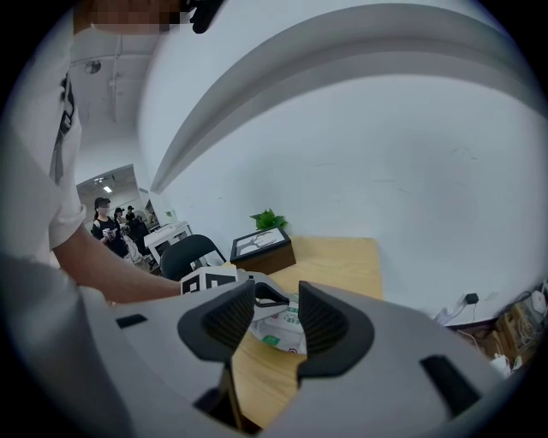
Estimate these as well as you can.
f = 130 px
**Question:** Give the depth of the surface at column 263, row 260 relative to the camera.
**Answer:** 41.7 centimetres

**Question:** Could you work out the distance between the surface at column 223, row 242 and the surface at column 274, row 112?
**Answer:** 105.5 centimetres

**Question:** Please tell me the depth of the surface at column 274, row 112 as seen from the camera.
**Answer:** 45.7 centimetres

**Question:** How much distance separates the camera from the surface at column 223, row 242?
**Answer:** 112.2 centimetres

